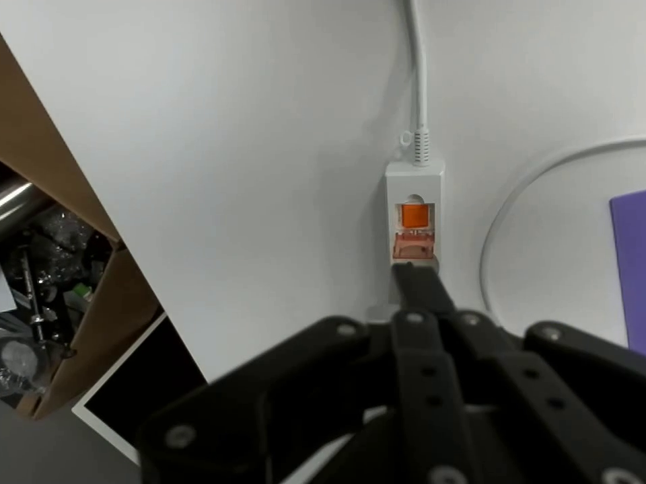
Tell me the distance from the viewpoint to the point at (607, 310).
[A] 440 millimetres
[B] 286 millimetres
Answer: A
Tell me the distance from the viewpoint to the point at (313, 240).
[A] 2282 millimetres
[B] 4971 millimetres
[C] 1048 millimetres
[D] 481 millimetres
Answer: D
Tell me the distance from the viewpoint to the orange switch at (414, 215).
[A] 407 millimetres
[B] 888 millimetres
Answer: A
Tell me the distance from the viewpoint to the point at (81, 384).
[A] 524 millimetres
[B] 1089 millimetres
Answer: B
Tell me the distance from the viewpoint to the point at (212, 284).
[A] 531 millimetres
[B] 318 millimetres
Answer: A
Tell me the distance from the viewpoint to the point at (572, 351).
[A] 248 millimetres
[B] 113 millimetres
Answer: B
